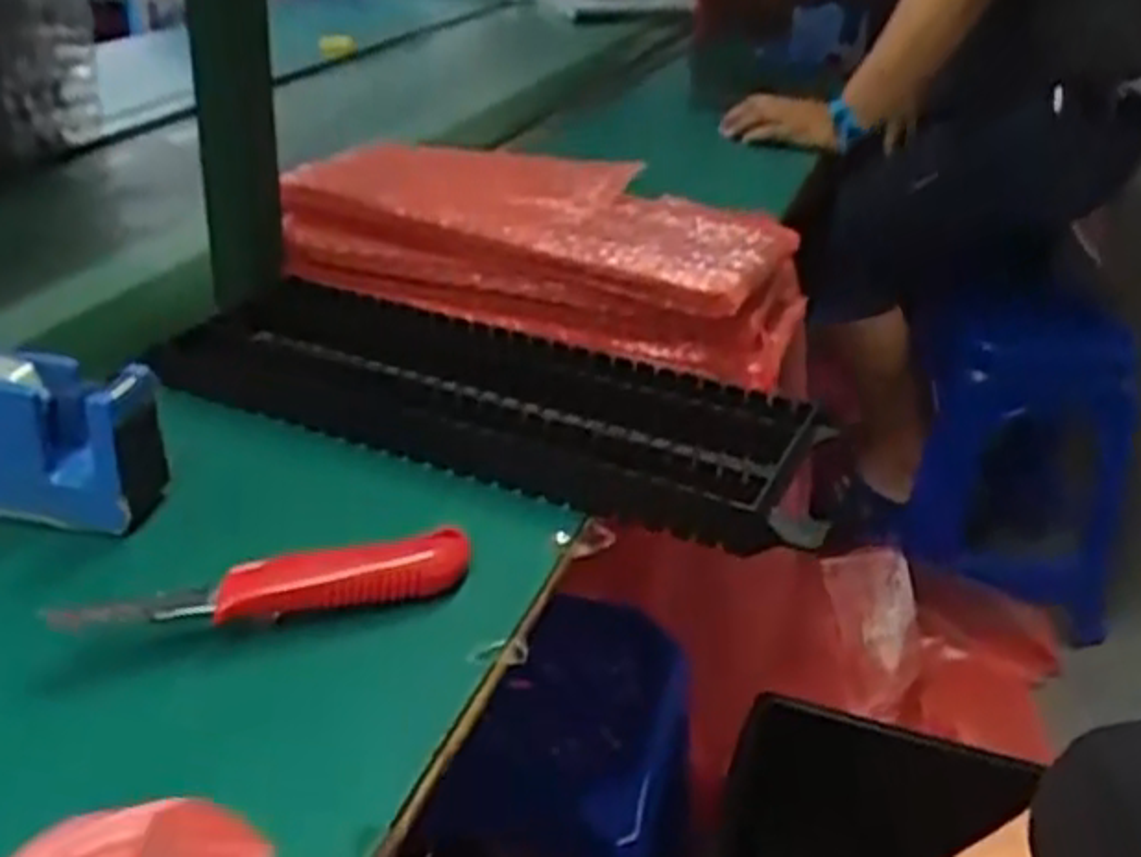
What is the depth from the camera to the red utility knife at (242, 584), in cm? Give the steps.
Edge pixels: (53, 624), (472, 557)
Actual size parallel to the image plane ≈ 20.0 cm
Apparent size = √((472 - 53)² + (624 - 557)²) = 424 px
Focal length ≈ 1140 px
Distance from the camera = focal length × actual size / apparent size = 1140 × 20.0 / 424 = 53.8 cm
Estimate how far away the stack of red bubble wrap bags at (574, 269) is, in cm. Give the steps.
Edge pixels: (280, 176), (805, 306)
Actual size parallel to the image plane ≈ 40.9 cm
Apparent size = √((805 - 280)² + (306 - 176)²) = 541 px
Distance from the camera = focal length × actual size / apparent size = 1140 × 40.9 / 541 = 86.2 cm
